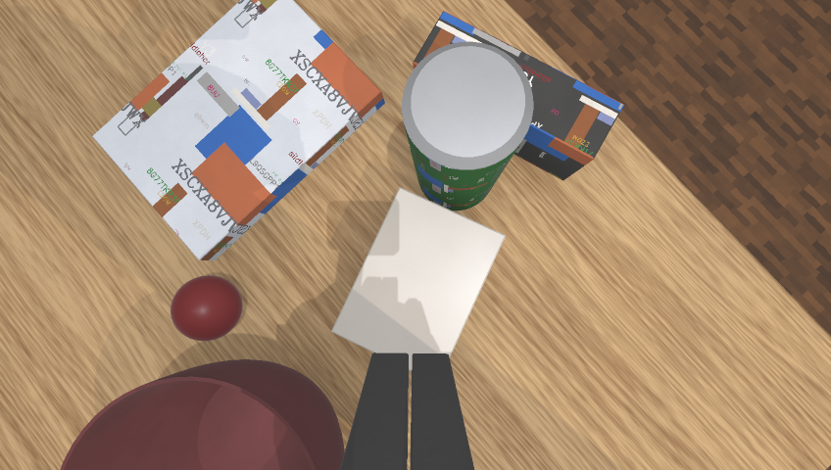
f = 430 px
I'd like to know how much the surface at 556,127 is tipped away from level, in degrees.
0
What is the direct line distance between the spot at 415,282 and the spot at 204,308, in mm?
134
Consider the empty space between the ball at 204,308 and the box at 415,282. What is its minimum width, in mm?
72
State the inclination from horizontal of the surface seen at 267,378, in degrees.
87
